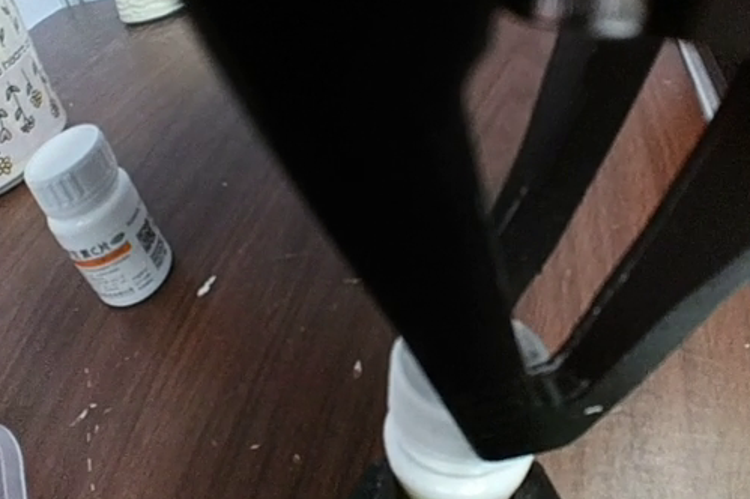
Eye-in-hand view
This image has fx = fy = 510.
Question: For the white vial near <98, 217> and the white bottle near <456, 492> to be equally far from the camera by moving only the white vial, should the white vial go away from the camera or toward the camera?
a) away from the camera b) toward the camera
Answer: b)

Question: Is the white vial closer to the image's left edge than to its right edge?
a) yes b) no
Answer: a)

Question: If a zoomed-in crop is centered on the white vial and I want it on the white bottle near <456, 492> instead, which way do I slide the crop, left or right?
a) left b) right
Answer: b)

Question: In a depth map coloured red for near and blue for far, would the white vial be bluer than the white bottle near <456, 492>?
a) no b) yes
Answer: b)

